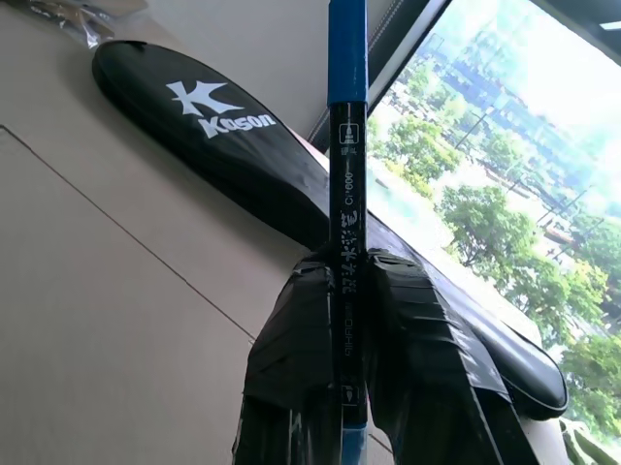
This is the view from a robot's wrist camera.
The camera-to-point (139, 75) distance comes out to 38.7cm.
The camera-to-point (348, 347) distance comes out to 8.5cm.
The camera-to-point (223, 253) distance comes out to 31.8cm.
